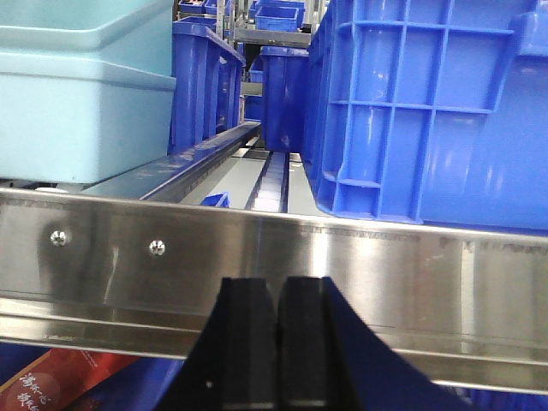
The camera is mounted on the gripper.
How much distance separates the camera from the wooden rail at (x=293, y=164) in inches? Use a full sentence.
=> This image doesn't seem to have a wooden rail in it.
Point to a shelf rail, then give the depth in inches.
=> (x=342, y=256), 9.3 inches
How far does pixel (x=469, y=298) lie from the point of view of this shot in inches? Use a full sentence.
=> Measured from the camera, pixel (x=469, y=298) is 9.4 inches away.
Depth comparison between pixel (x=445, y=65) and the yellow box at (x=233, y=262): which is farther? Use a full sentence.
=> I can't see the yellow box here.
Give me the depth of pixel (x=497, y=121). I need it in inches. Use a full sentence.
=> The depth of pixel (x=497, y=121) is 11.0 inches.
